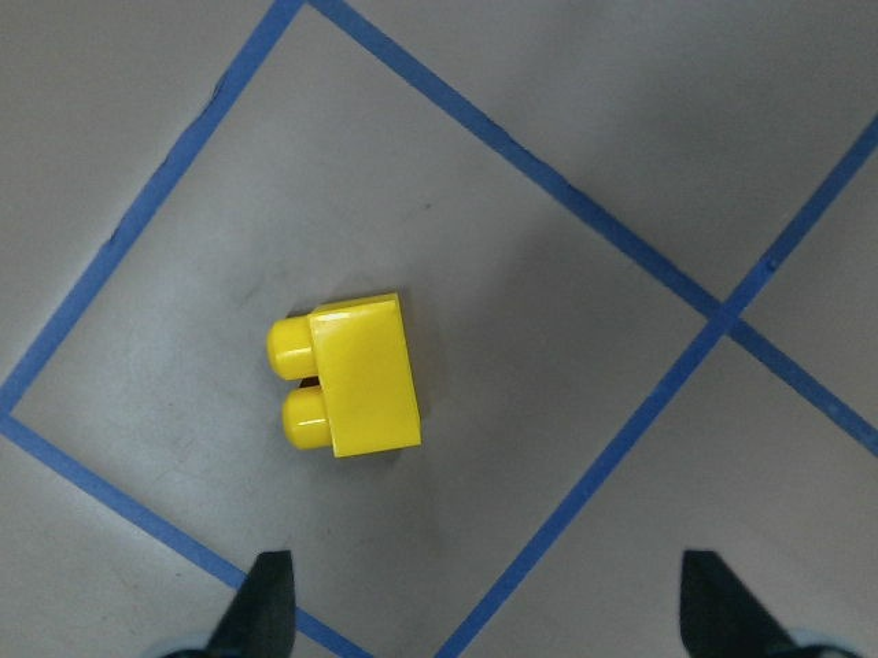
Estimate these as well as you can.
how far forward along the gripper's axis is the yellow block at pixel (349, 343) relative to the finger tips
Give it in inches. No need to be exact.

4 inches

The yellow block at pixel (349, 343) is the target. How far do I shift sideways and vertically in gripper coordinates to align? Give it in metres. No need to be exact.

left by 0.05 metres, up by 0.04 metres

